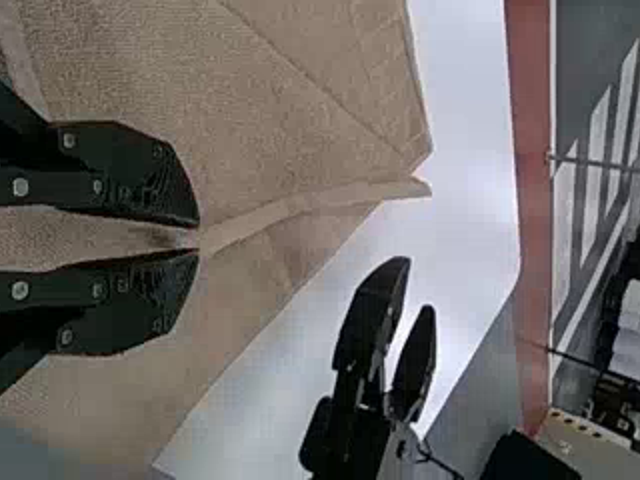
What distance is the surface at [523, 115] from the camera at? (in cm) 283
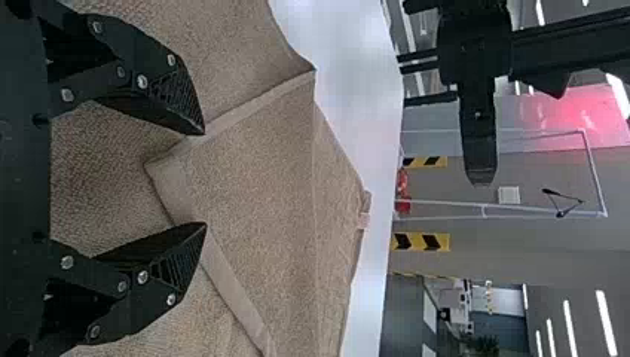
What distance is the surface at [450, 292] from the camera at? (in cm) 768
